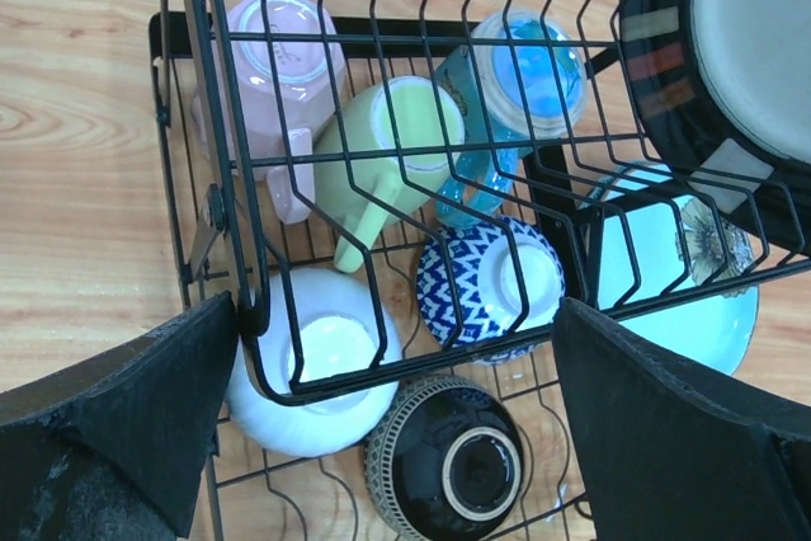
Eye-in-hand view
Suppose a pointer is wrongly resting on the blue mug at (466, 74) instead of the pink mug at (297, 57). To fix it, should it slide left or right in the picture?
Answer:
Left
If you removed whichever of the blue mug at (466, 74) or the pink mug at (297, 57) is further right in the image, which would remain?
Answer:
The pink mug
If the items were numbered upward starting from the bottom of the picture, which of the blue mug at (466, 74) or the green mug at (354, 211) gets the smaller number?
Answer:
The green mug
